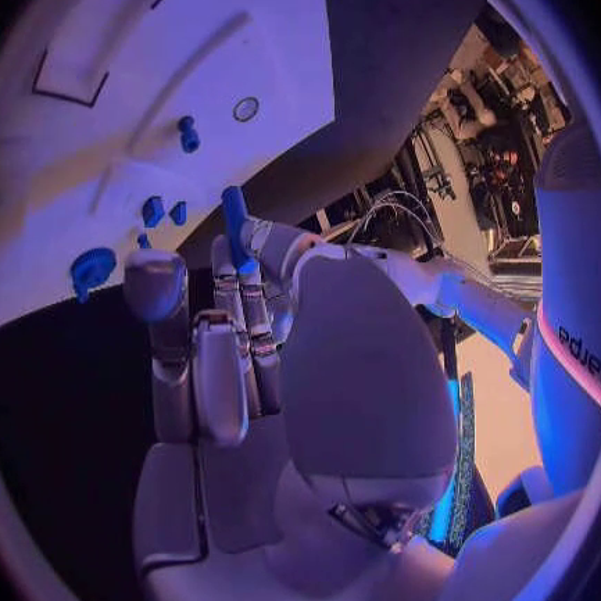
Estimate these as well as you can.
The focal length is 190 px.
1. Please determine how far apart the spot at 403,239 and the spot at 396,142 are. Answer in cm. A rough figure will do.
Somewhere around 95 centimetres.
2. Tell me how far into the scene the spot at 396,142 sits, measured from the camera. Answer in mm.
It's roughly 327 millimetres from the lens.
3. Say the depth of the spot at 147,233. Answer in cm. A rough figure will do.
Around 17 centimetres.
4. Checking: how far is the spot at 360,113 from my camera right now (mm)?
Roughly 198 millimetres.
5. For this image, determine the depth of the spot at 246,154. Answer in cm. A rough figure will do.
Maybe 18 centimetres.
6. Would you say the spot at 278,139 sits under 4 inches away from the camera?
No.
